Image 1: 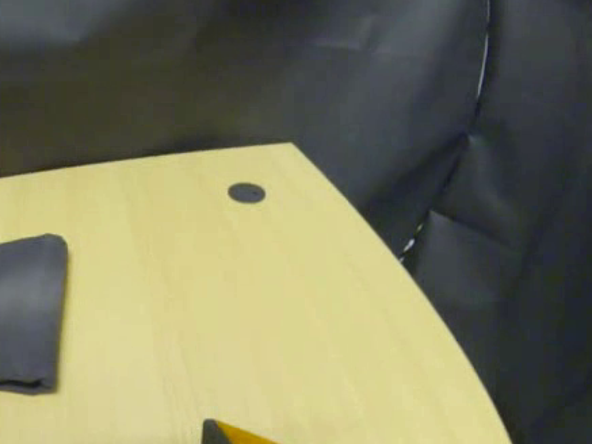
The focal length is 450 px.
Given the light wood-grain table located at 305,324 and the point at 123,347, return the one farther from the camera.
the light wood-grain table located at 305,324
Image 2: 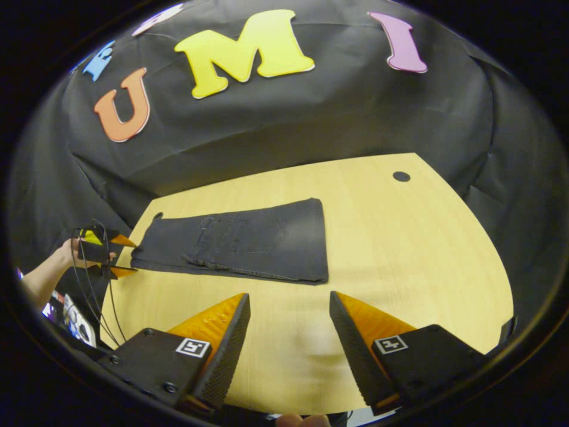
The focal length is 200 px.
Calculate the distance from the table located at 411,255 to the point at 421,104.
55.0 cm
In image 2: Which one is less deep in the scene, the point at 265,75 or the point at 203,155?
the point at 265,75
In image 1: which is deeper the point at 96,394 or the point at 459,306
the point at 459,306
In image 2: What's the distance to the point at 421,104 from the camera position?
39.9 cm
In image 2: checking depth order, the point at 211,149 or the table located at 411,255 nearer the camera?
the table located at 411,255
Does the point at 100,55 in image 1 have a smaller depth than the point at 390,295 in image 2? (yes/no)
no
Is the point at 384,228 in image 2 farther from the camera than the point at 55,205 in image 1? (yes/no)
no
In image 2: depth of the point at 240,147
56.6 cm
